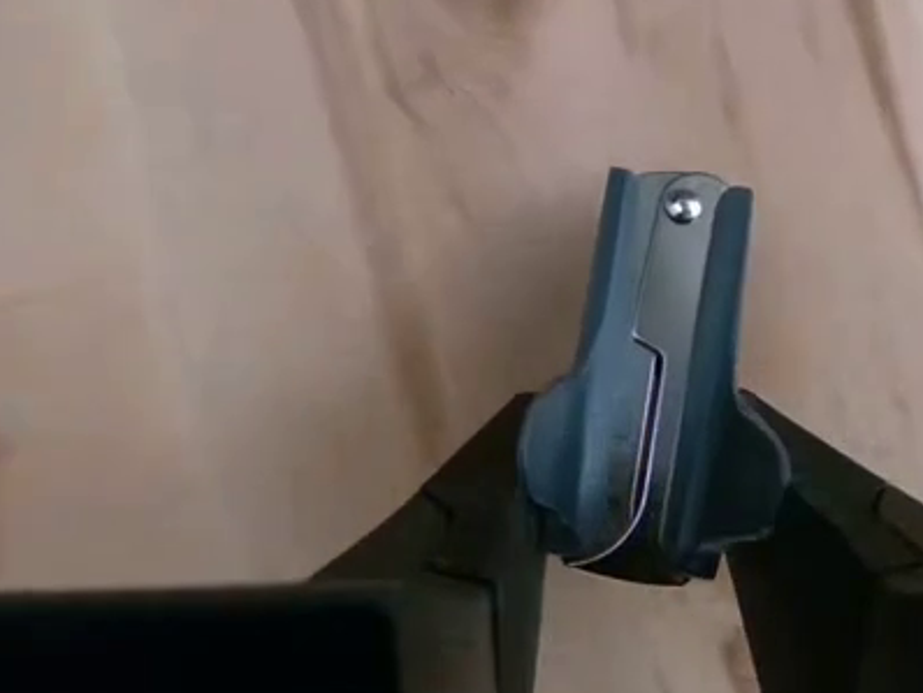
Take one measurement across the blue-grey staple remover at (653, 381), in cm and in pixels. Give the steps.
Real span ≈ 5.0 cm
Edges: (653, 172), (653, 582)
Apparent span = 582 - 172 = 410 px
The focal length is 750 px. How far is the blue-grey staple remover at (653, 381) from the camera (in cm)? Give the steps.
Distance = focal length × real span / apparent span = 750 × 5.0 / 410 = 9.1 cm
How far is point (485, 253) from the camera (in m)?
0.118
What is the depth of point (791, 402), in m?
0.113
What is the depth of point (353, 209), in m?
0.120
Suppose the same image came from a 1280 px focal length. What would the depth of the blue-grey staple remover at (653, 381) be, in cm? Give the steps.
Distance = focal length × real span / apparent span = 1280 × 5.0 / 410 = 15.6 cm
